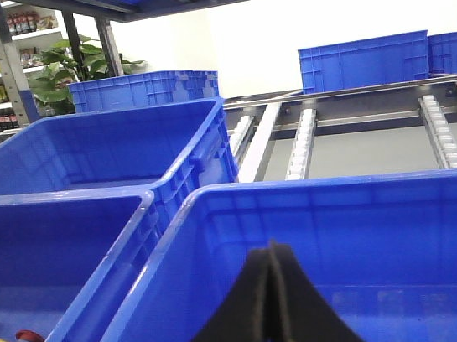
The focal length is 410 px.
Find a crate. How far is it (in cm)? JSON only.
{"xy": [162, 86], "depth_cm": 160.3}
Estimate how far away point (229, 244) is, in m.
0.532
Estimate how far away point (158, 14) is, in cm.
211.5
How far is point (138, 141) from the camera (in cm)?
86.8
